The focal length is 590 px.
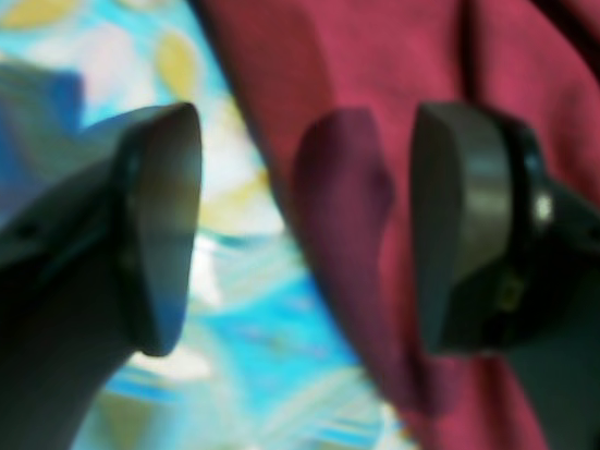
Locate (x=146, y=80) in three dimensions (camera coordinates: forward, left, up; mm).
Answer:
(129, 33, 32)

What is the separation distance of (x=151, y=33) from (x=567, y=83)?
112mm

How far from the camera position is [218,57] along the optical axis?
0.439ft

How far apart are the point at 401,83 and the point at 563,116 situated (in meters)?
0.051

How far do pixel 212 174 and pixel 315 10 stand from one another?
0.046m

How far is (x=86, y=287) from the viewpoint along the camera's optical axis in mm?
82

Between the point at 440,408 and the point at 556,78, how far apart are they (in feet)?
0.310

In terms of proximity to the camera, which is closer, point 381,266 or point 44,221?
point 44,221

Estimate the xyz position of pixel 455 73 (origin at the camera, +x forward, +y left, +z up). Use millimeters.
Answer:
(150, -41, 40)

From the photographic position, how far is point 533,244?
80 mm

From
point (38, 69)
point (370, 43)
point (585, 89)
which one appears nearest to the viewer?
point (38, 69)

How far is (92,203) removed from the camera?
8.4 centimetres

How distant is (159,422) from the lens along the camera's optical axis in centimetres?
13.5

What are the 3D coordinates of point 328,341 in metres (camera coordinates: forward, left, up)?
(0.147, -0.007, -0.028)

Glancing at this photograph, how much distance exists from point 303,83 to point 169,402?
7.8cm

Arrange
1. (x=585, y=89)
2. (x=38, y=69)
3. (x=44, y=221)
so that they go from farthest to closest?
1. (x=585, y=89)
2. (x=38, y=69)
3. (x=44, y=221)

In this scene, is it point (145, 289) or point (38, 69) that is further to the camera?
point (38, 69)

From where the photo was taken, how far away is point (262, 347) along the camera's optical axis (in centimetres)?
14.1

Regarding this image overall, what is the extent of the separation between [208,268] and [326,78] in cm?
5.2

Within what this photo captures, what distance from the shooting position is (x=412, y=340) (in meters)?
0.153

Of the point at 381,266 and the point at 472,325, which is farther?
the point at 381,266

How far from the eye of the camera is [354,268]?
14.5 centimetres

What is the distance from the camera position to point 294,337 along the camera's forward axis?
0.472 ft
